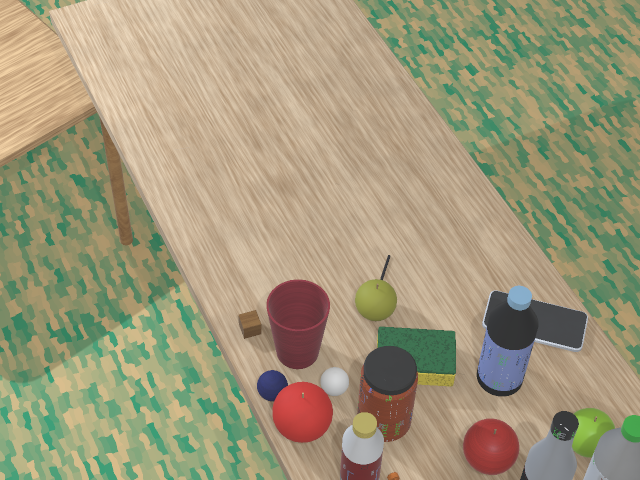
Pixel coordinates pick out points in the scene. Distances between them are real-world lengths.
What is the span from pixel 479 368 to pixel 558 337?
0.141 m

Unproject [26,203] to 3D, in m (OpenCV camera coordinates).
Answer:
(-0.666, -0.083, 2.775)

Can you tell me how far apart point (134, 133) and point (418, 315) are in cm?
57.5

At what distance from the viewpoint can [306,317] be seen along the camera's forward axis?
1.733 metres

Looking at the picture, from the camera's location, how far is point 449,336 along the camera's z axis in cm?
172.3

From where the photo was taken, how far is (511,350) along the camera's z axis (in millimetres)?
1617

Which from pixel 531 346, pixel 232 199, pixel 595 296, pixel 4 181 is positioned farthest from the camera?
pixel 4 181

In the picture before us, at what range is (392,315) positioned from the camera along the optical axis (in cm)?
179.0

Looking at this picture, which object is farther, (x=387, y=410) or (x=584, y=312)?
(x=584, y=312)

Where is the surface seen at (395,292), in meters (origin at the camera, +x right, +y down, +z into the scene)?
(0.109, 0.076, 1.767)

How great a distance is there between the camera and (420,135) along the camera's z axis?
2.020 m

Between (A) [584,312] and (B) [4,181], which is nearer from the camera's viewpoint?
(A) [584,312]

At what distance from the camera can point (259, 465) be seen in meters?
2.371

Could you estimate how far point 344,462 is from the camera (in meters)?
1.563

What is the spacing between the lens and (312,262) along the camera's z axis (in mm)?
1848

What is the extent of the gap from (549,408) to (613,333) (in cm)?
93.9

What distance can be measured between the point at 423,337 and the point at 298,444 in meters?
0.234
